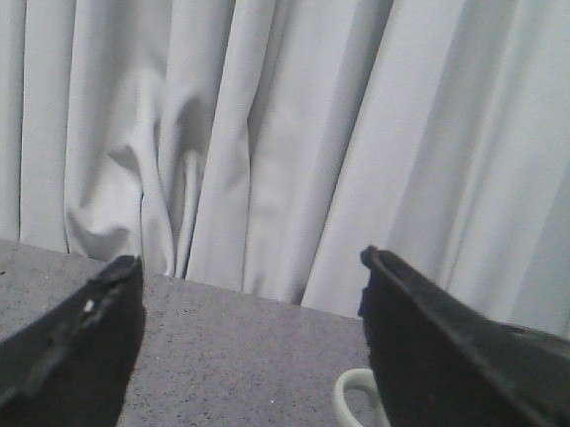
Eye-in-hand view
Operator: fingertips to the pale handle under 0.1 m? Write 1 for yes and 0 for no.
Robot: 0
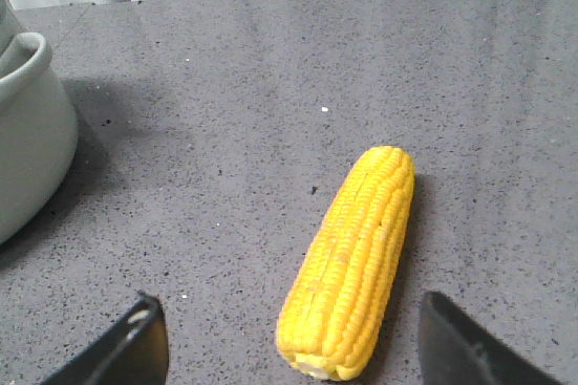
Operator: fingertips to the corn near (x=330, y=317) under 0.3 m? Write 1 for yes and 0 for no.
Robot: 1
